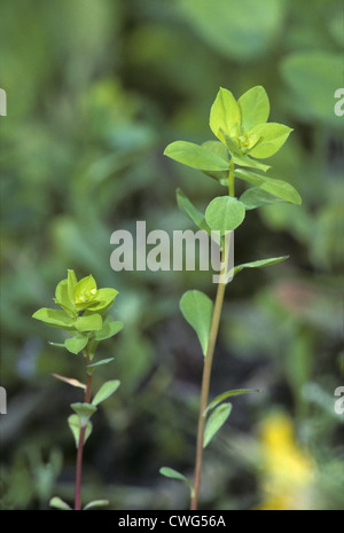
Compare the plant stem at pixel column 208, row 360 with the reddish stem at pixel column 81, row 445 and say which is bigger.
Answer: the plant stem
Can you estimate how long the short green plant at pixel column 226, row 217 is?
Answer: approx. 0.106 metres
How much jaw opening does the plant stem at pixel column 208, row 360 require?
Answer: approx. 0.002 metres
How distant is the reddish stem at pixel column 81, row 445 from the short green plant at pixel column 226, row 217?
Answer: approx. 0.076 metres
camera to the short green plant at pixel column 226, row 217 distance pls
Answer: approx. 0.231 metres
